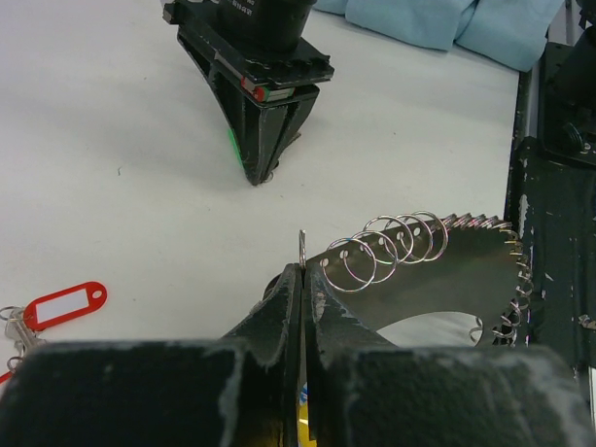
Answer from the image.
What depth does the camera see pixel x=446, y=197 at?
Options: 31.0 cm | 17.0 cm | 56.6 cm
31.0 cm

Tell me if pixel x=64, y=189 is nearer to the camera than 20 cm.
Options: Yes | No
No

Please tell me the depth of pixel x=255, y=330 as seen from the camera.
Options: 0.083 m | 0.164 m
0.083 m

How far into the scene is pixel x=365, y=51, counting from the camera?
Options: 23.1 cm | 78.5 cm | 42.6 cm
42.6 cm

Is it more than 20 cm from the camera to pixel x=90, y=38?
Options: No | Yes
Yes

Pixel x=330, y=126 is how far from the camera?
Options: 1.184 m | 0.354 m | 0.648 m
0.354 m

